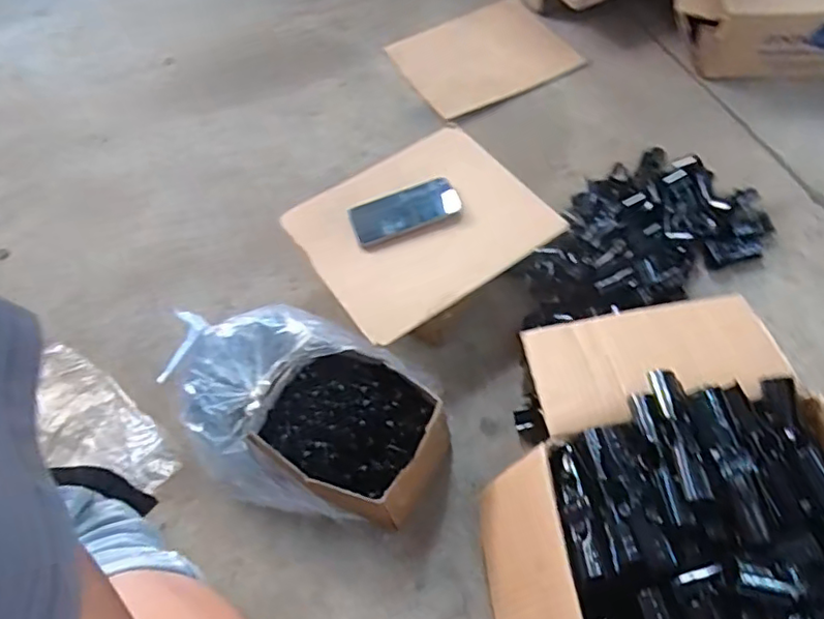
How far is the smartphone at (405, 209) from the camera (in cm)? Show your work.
Edges: (353, 232), (459, 195)
True span across the view ≈ 15.0 cm
Apparent span = sqrt((459 - 353)^2 + (232 - 195)^2) = 112 px
Focal length ≈ 610 px
Depth = focal length * true span / apparent span = 610 * 15.0 / 112 = 81.7 cm
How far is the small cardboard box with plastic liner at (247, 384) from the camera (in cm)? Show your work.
Edges: (178, 417), (445, 417)
True span across the view ≈ 31.8 cm
Apparent span = 445 - 178 = 267 px
Depth = focal length * true span / apparent span = 610 * 31.8 / 267 = 72.7 cm
